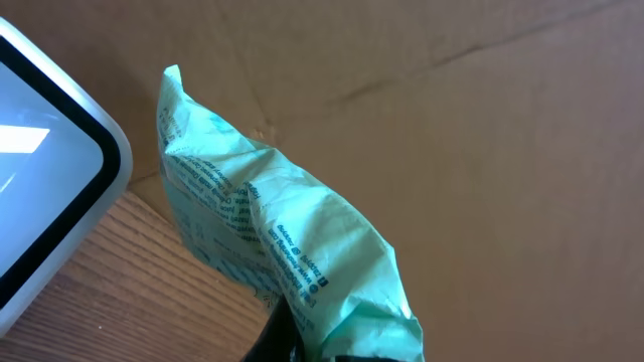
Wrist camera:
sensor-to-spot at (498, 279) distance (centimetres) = 33.9
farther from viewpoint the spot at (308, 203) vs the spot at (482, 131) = spot at (482, 131)
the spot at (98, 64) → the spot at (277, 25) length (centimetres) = 11.2
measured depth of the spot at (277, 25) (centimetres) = 17.9
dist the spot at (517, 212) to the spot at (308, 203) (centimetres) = 25.4
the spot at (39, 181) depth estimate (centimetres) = 11.6
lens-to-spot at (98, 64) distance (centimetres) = 19.5
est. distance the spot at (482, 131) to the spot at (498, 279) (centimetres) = 19.7
